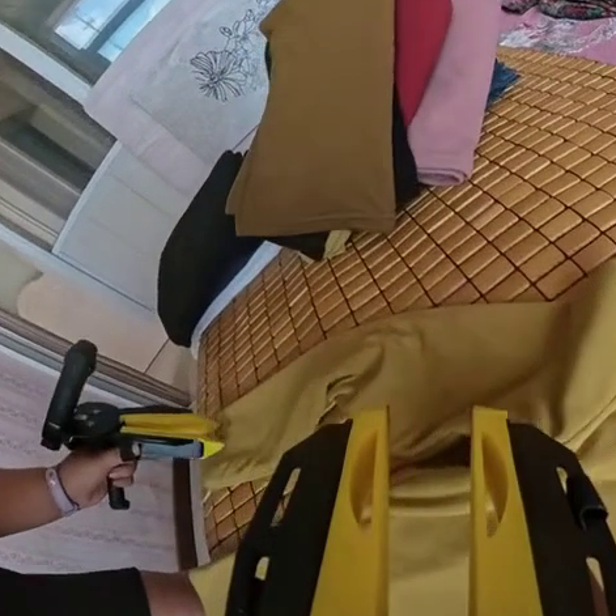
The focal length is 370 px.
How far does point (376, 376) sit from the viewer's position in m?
0.380

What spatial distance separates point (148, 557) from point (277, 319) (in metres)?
1.199

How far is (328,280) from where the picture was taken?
0.540 metres

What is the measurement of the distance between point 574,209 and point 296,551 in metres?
0.407

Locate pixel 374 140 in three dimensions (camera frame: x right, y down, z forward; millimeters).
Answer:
(63, -190, 400)

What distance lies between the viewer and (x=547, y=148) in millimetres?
392

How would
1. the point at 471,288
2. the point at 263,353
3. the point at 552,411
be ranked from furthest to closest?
the point at 263,353
the point at 471,288
the point at 552,411

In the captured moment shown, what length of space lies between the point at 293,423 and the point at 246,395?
0.384 ft

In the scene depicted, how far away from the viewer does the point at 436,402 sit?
0.312 m

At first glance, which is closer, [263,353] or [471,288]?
[471,288]

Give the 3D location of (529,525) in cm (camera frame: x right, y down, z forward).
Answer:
(4.4, 4.4, 5.6)

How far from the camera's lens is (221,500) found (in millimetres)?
466

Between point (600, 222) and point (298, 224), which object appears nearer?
point (600, 222)

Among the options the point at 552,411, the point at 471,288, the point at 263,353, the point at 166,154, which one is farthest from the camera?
the point at 166,154

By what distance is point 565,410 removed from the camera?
0.217 metres

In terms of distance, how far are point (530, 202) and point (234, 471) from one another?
0.489m

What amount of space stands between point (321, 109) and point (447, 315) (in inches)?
11.47

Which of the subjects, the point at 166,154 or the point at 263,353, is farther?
the point at 166,154

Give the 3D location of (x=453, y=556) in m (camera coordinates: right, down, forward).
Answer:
(0.106, 0.194, 0.226)

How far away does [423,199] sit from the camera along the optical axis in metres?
0.496

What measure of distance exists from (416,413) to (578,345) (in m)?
0.160

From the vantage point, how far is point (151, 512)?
1.304 meters

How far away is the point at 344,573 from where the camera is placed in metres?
0.058
